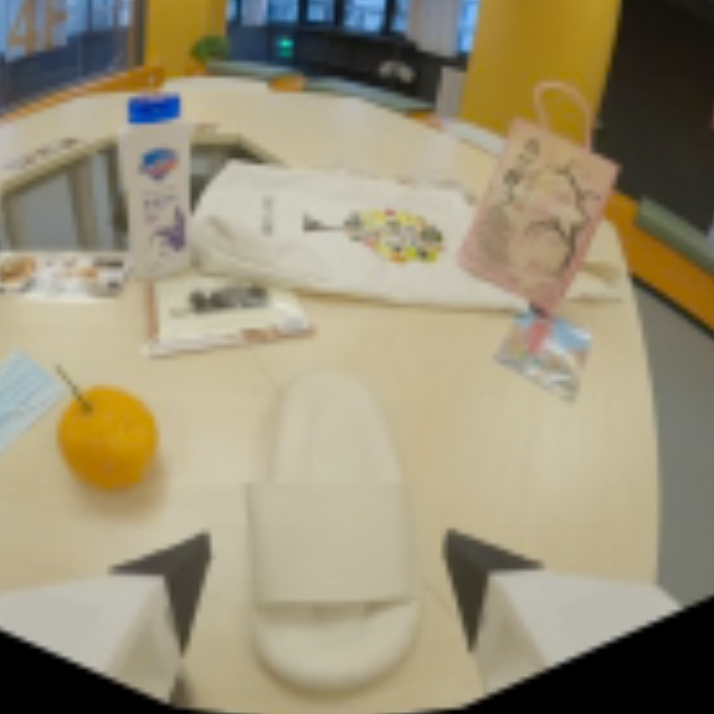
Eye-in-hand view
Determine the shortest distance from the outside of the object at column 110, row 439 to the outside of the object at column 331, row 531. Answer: 7.1 cm
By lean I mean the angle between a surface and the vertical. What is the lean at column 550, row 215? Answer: 22°
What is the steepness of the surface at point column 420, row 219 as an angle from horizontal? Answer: 3°
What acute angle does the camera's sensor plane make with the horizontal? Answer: 47°
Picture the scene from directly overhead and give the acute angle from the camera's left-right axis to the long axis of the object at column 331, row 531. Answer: 84°
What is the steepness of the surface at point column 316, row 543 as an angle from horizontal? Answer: 6°
